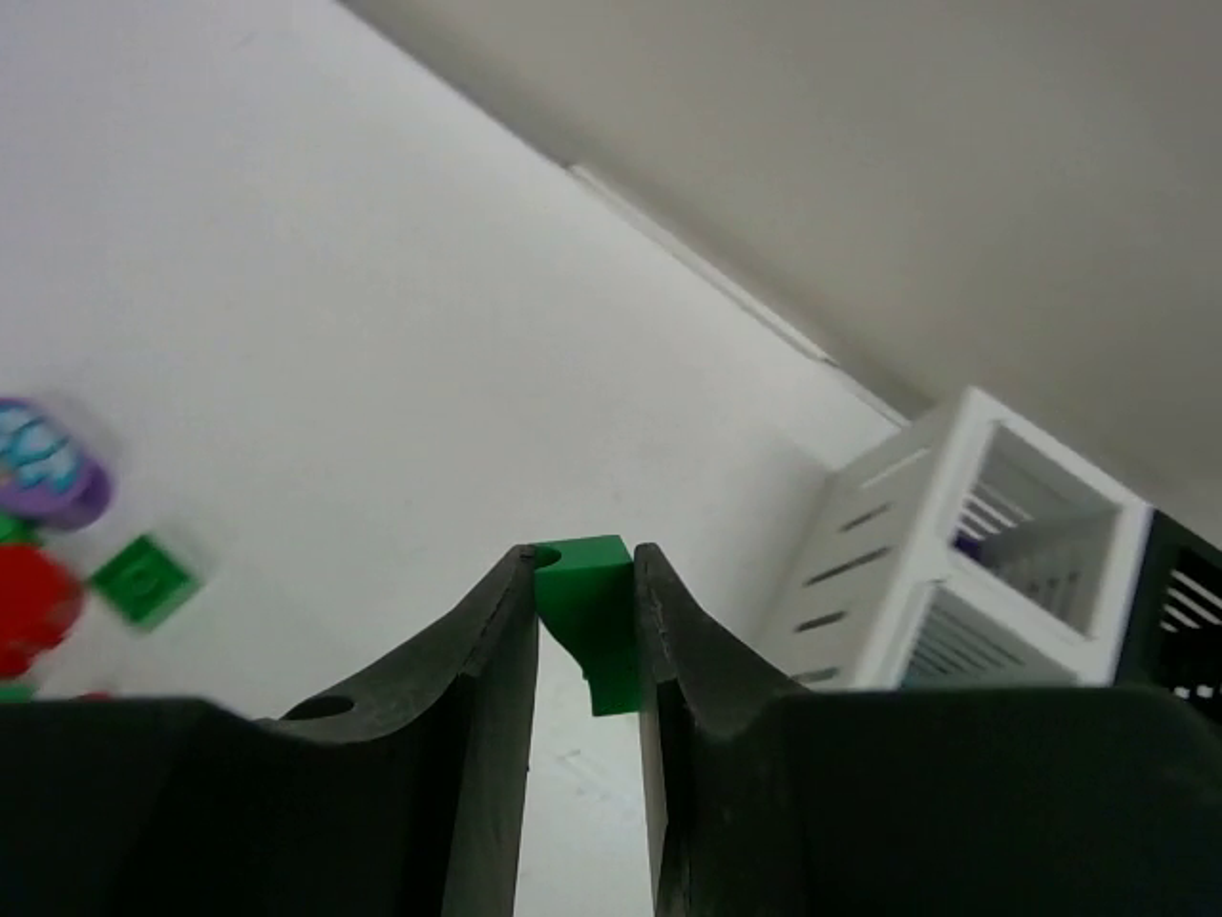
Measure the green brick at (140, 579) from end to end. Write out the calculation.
Actual size ≈ 3.4 cm
Opposite edges: (117, 556), (171, 610)
Size in pixels = sqrt((171 - 117)^2 + (610 - 556)^2) = 76 px
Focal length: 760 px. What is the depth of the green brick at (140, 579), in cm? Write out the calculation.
Distance from the camera = focal length * actual size / size in pixels = 760 * 3.4 / 76 = 34.0 cm
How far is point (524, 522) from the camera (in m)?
0.412
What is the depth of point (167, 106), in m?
0.442
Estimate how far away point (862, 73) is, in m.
0.373
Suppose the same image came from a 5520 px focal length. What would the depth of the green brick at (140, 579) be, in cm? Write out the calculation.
Distance from the camera = focal length * actual size / size in pixels = 5520 * 3.4 / 76 = 246.9 cm
